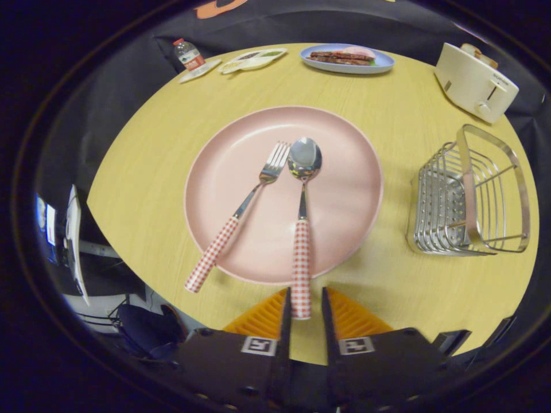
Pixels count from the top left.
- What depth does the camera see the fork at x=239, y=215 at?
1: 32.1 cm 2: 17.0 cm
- 2
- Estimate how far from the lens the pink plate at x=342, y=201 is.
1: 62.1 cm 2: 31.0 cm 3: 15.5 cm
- 3
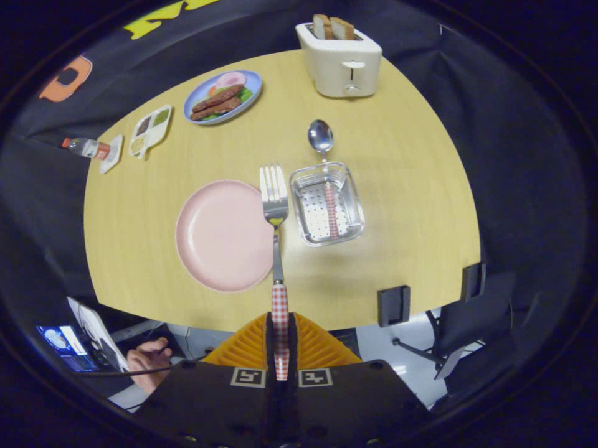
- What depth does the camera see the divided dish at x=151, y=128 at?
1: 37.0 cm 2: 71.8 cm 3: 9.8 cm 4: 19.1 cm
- 1
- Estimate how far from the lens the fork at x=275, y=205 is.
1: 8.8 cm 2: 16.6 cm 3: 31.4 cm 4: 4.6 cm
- 2
